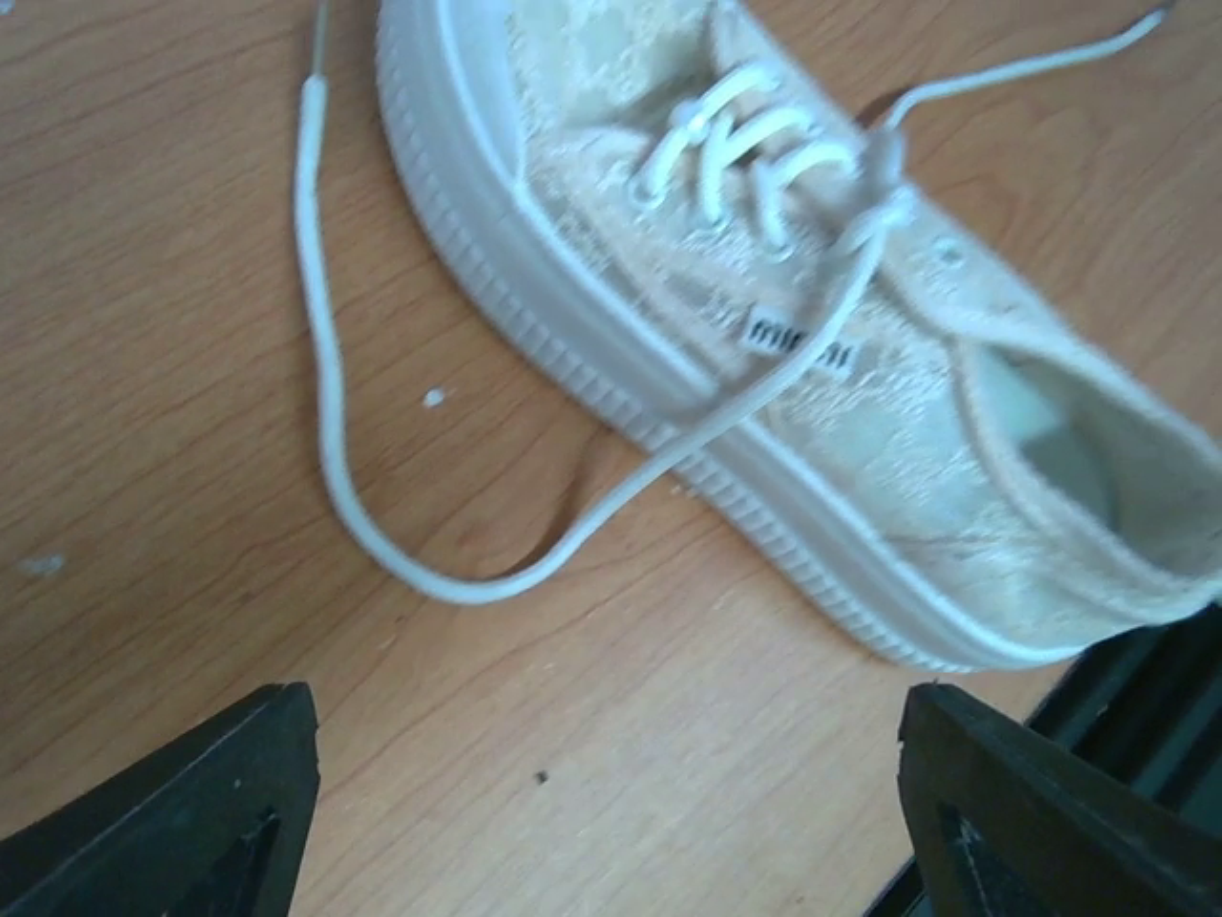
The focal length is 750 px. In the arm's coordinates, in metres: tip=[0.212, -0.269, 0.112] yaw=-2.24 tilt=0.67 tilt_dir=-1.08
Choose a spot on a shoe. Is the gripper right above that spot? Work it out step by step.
Shoe: at (718, 258)
Spot straight below the gripper: (489, 662)
Offset right in the image ≈ 0.042 m
Offset up in the image ≈ 0.092 m
Image right, in the arm's axes = (cos(yaw), sin(yaw)) = (cos(-2.24), sin(-2.24)) = (-0.620, -0.784)
Image up, in the arm's axes = (-sin(yaw), cos(yaw)) = (0.784, -0.620)
Move = offset right × image right + offset up × image up = 0.042 × (-0.620, -0.784) + 0.092 × (0.784, -0.620) = (0.046, -0.090) m
New position = tip + move = (0.212, -0.269) + (0.046, -0.090) = (0.258, -0.359) m
Distance to move = √(0.046² + (-0.090)²) = 0.101 m
Lined up (within 0.02 m)? 0.101 ≥ 0.02, so no
